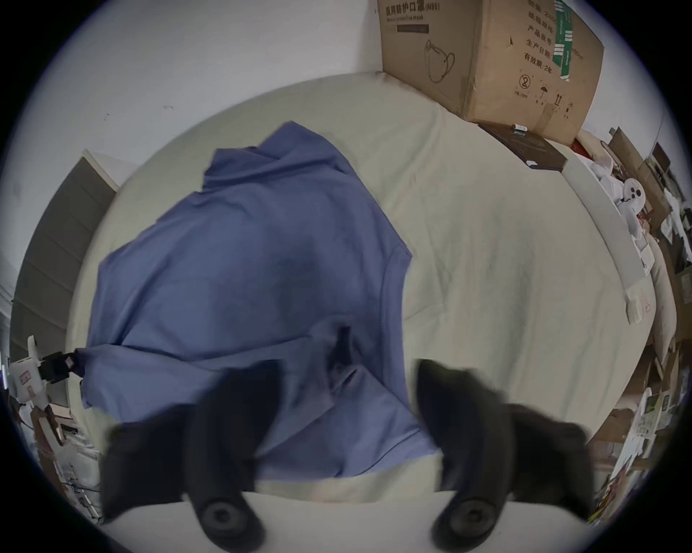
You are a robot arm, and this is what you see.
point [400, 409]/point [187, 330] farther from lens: point [187, 330]
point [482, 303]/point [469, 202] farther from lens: point [469, 202]
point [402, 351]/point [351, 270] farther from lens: point [351, 270]
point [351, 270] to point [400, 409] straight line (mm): 131
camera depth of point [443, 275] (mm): 171
